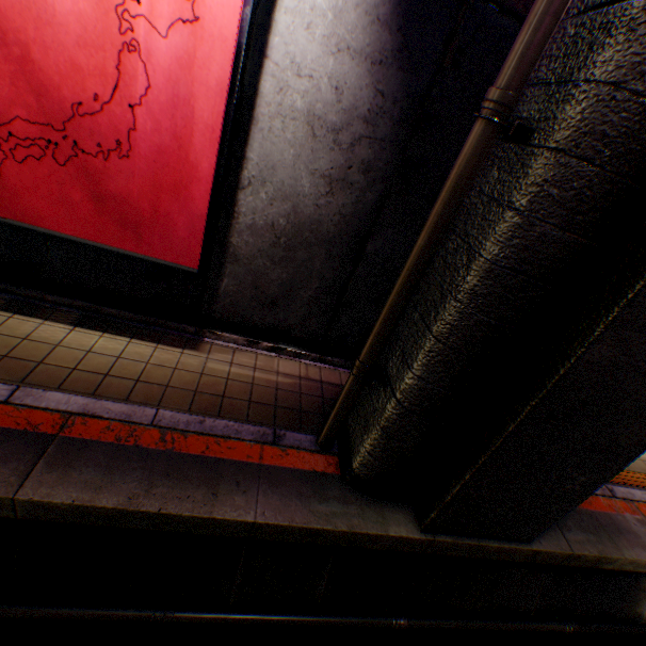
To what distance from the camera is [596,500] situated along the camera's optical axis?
517cm

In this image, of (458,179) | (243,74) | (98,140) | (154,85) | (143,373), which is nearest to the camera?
(458,179)

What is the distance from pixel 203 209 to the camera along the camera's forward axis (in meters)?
3.73

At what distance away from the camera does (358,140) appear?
4.07 meters

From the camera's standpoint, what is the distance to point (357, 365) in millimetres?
3608

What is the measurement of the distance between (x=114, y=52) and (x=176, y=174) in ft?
3.37

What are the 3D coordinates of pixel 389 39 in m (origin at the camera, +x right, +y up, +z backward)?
(0.71, 2.98, -3.58)

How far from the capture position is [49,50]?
2943 mm

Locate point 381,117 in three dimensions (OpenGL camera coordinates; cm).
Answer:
(68, 239, -396)

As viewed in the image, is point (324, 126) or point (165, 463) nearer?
point (165, 463)

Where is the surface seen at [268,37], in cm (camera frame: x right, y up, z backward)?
(-56, 293, -350)

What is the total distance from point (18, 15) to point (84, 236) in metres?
1.85

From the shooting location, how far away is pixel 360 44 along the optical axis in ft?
11.7

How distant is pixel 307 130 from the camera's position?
3.98 metres

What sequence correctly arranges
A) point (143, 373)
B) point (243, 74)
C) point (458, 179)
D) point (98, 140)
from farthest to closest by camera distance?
point (143, 373), point (243, 74), point (98, 140), point (458, 179)

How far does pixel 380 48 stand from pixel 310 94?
85 centimetres

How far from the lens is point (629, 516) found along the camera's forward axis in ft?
16.8

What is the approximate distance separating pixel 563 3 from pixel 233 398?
15.2 ft

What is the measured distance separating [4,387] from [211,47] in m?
3.90

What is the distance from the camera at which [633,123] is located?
6.69 feet

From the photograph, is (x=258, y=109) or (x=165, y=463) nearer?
(x=165, y=463)

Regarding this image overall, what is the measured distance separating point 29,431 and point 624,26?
5.48m

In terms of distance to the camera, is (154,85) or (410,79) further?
(410,79)
